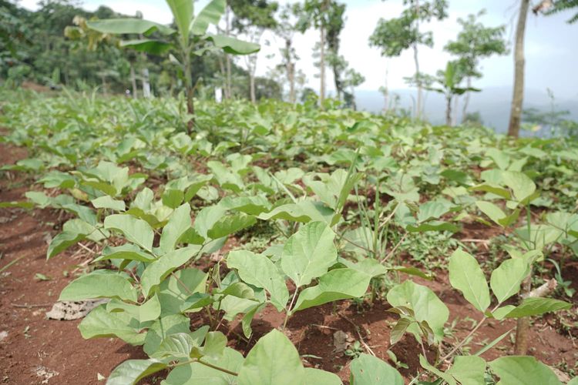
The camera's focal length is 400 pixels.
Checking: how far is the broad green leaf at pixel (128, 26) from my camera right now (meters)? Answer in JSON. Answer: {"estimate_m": 4.04}
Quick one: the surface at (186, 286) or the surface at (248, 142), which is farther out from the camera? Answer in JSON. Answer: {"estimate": "surface at (248, 142)"}
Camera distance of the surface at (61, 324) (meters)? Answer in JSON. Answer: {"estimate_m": 1.68}
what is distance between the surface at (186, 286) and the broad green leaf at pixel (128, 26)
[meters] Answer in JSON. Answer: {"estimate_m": 3.53}
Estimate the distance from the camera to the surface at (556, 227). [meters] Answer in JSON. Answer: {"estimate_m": 1.85}
